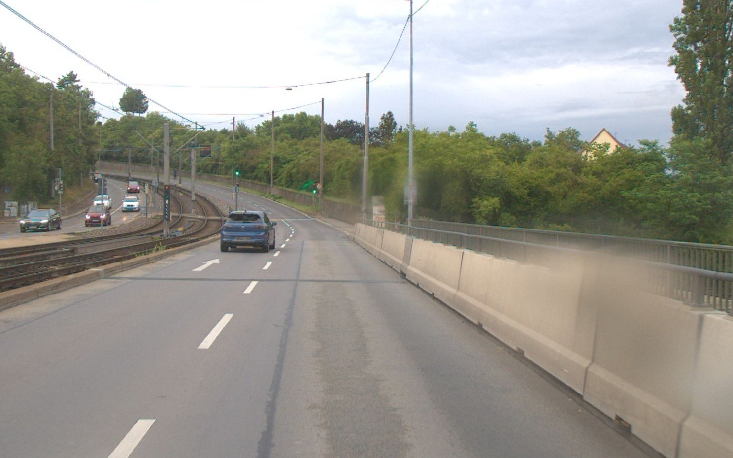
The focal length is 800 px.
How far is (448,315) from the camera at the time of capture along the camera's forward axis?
1184 centimetres

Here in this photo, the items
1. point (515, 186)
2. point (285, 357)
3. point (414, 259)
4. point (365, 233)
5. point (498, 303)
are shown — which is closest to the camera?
point (285, 357)

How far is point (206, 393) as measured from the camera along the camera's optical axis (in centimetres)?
676

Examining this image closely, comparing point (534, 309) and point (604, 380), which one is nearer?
point (604, 380)

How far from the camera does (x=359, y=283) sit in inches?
657

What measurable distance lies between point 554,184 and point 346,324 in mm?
41309

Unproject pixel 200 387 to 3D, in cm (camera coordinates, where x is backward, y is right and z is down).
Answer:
(-681, -142, 130)

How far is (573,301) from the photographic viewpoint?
24.7 feet

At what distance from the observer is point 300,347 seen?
28.7 ft

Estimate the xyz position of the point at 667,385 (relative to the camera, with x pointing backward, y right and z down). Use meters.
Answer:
(-5.51, 2.04, 1.01)

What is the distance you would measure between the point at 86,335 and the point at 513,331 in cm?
503

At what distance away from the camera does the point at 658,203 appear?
148 ft

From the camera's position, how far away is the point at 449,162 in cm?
4332

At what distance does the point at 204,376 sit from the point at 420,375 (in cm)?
199

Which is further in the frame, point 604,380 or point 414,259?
point 414,259

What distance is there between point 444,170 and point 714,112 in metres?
21.9

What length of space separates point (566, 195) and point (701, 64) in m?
12.9

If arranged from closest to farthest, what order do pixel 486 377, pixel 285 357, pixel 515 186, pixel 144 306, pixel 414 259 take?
1. pixel 486 377
2. pixel 285 357
3. pixel 144 306
4. pixel 414 259
5. pixel 515 186

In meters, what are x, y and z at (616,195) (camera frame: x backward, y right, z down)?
(-50.98, 15.83, -2.03)

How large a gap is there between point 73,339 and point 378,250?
60.4 ft

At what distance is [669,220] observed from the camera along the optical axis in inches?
1822

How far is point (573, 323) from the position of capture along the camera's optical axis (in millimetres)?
7396

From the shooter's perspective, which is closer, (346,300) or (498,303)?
(498,303)
